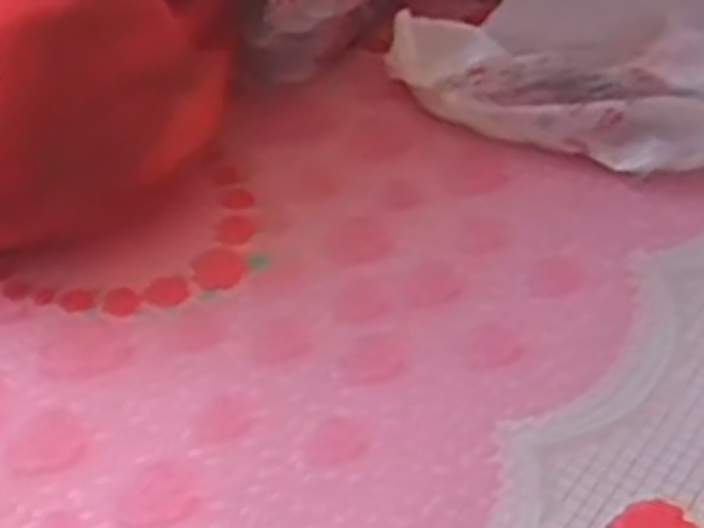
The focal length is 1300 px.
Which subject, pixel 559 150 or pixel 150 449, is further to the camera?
pixel 559 150

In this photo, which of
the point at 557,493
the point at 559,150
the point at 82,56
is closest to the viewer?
the point at 557,493

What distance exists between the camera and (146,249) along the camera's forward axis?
2.764 ft

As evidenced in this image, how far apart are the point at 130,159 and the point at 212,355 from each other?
146 mm

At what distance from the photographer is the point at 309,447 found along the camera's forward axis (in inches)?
29.39

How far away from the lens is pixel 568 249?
0.86m

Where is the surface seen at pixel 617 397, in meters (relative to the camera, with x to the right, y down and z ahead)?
(0.159, 0.080, 0.779)

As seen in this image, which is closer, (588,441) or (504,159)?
(588,441)

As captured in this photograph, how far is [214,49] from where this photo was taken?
2.872 ft

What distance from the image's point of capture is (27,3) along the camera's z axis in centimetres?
79.3

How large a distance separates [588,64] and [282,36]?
219 mm

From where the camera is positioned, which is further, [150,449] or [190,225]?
[190,225]

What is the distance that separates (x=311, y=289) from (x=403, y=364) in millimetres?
81

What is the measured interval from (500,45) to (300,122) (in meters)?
0.15

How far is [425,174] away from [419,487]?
10.78 inches

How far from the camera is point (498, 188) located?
906 millimetres

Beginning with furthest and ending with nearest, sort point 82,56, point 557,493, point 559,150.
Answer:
point 559,150, point 82,56, point 557,493

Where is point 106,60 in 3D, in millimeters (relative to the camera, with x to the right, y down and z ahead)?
(-154, -127, 818)

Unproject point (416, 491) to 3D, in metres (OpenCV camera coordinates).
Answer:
(0.037, 0.128, 0.725)

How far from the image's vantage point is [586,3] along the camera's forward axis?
0.94 metres

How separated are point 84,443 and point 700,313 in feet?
1.28

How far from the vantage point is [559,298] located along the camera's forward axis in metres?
0.84

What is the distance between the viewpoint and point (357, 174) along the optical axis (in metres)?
0.94
